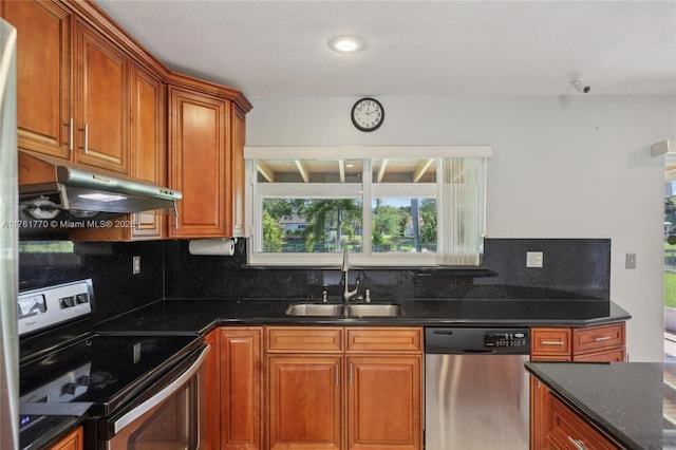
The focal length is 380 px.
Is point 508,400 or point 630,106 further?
point 630,106

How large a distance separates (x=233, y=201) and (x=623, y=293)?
279cm

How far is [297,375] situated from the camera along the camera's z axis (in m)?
2.18

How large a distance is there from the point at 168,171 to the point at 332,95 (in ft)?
4.02

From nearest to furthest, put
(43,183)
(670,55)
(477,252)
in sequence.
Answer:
(43,183) < (670,55) < (477,252)

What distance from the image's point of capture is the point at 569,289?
107 inches

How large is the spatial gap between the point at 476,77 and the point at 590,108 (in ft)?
3.34

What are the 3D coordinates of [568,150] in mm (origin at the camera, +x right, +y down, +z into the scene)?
(1660, -536, 2723)

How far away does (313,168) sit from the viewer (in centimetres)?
283

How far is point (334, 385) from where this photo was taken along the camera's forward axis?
2.17 meters

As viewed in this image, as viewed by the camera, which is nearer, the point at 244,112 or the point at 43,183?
the point at 43,183

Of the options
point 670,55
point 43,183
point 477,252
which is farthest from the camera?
point 477,252

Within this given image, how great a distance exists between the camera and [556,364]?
55.6 inches

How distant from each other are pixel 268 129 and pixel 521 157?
184 centimetres

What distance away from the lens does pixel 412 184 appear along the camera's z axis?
9.21ft

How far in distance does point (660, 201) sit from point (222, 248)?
3093 mm

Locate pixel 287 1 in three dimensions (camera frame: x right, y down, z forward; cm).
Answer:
(-20, -90, 153)

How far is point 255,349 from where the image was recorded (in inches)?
85.8

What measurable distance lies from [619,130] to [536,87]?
0.76 metres

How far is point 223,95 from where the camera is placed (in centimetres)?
236

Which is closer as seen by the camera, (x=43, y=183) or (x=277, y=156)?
(x=43, y=183)

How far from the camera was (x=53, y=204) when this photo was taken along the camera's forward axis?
1.47 meters

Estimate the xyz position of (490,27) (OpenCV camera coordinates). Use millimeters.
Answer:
(700, -903, 1735)
